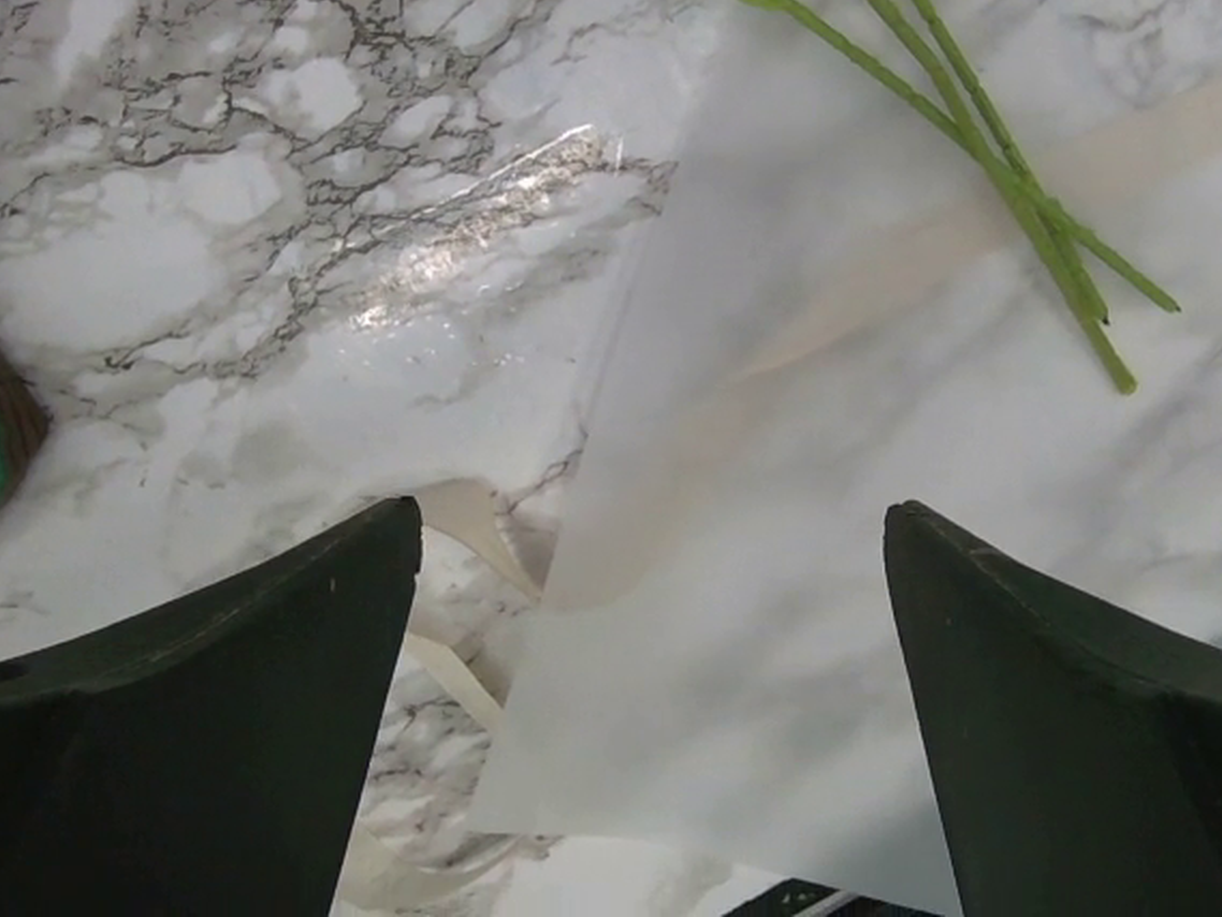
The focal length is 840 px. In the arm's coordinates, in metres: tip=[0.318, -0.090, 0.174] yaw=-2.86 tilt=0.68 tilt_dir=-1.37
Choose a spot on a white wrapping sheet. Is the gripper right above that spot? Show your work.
White wrapping sheet: at (847, 346)
Spot straight below the gripper: (639, 377)
Gap right in the image ~ 0.076 m
Gap up in the image ~ 0.010 m
Image right, in the arm's axes = (cos(yaw), sin(yaw)) = (cos(-2.86), sin(-2.86)) = (-0.961, -0.278)
Image up, in the arm's axes = (-sin(yaw), cos(yaw)) = (0.278, -0.961)
Move = gap right * image right + gap up * image up = 0.076 * (-0.961, -0.278) + 0.010 * (0.278, -0.961) = (-0.070, -0.031) m
Target = tip + move = (0.318, -0.090) + (-0.070, -0.031) = (0.248, -0.121) m
Distance to move = sqrt((-0.070)**2 + (-0.031)**2) = 0.077 m
Lined up (within 0.02 m)? 0.077 >= 0.02, so no
